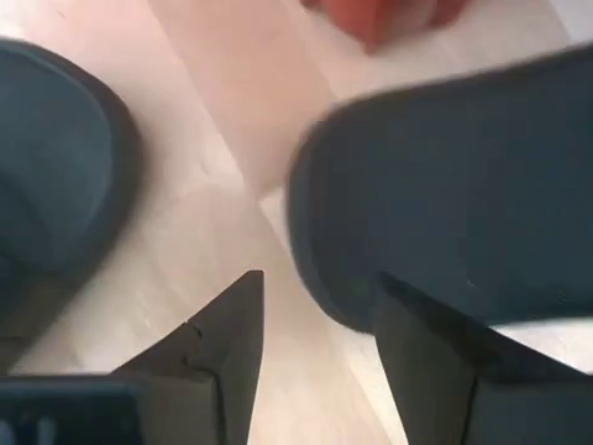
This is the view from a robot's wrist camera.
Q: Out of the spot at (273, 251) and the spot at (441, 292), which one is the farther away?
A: spot at (273, 251)
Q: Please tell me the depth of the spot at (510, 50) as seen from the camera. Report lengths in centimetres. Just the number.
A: 17
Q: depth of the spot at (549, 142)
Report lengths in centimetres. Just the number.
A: 15
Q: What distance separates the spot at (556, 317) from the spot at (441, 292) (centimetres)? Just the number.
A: 4
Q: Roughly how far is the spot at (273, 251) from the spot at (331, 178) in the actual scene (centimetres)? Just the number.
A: 4
